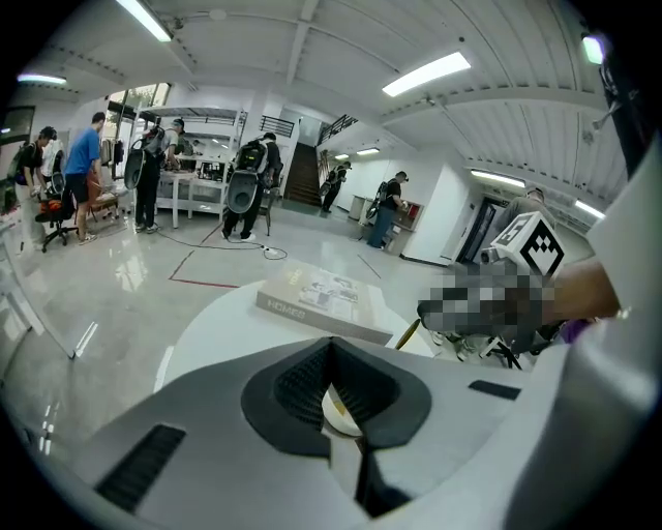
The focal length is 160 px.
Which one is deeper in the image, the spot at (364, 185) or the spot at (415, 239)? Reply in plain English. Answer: The more distant is the spot at (364, 185).
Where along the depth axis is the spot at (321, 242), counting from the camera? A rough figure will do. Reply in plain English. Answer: 277 centimeters or so.
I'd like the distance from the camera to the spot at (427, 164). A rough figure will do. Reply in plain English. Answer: The camera is 287 centimeters from the spot at (427, 164).
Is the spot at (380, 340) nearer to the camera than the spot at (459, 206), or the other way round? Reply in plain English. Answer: Closer: the spot at (380, 340)
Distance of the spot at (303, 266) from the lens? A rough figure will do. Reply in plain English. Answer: The spot at (303, 266) sits about 40 centimeters away.
